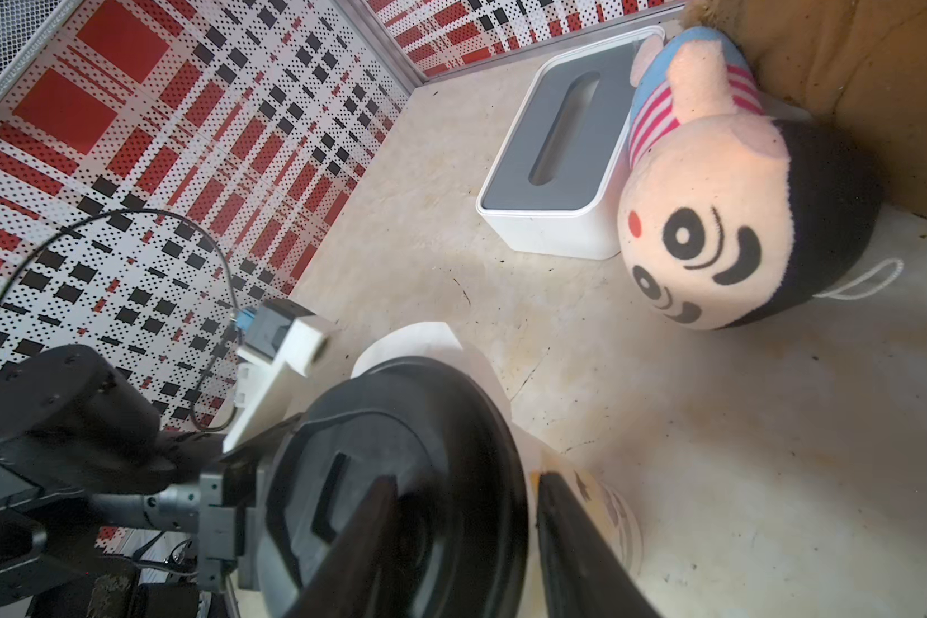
The black lid seen at (x=410, y=423) is positioned to the gripper's left.
To line up with the brown plush seen at (x=850, y=37), the gripper must shift right.
To line up on the brown plush seen at (x=850, y=37), the camera view shows the gripper should go up.
